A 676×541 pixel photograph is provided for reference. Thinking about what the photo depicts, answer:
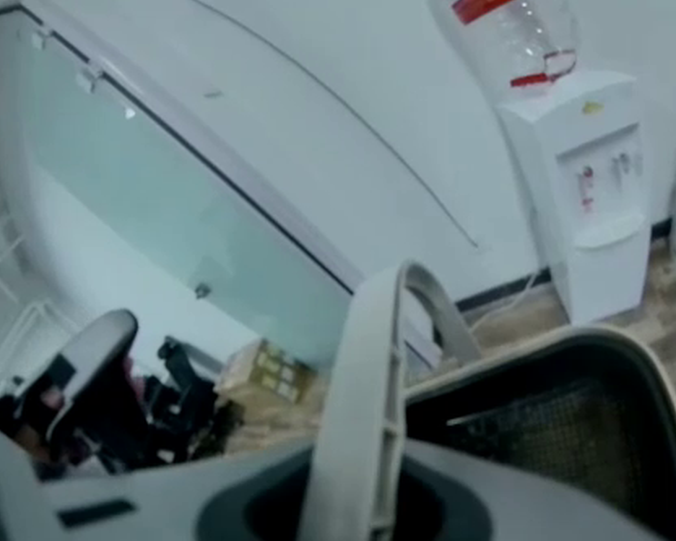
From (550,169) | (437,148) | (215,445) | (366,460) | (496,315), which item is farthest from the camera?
(215,445)

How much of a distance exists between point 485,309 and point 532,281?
0.244 m

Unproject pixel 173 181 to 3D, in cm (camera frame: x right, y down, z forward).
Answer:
(-52.3, -30.1, 70.5)

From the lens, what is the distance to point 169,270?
1.170 m

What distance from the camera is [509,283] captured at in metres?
0.935

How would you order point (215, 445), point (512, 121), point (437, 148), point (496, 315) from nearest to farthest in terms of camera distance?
point (512, 121)
point (437, 148)
point (496, 315)
point (215, 445)

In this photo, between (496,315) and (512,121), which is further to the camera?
(496,315)

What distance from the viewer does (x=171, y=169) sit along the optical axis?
671mm

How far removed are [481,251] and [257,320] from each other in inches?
45.17

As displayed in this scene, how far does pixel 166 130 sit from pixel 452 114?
2.602 feet

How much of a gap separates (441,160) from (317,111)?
0.410 meters

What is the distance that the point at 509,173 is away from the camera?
0.686 m

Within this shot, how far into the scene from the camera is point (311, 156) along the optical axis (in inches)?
32.35

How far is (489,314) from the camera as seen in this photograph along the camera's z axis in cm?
98.1

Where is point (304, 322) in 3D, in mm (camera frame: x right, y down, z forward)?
(-163, 250, 1163)

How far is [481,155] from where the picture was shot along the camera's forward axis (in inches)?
26.92

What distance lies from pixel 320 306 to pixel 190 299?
1274 millimetres

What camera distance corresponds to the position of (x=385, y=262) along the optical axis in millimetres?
1041

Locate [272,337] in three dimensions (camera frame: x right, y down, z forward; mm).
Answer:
(-400, 392, 1408)

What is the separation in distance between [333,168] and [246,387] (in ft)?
4.759

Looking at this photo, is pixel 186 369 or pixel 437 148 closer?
pixel 437 148

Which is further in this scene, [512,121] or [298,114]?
[298,114]

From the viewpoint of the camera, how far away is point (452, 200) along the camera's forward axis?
31.59 inches
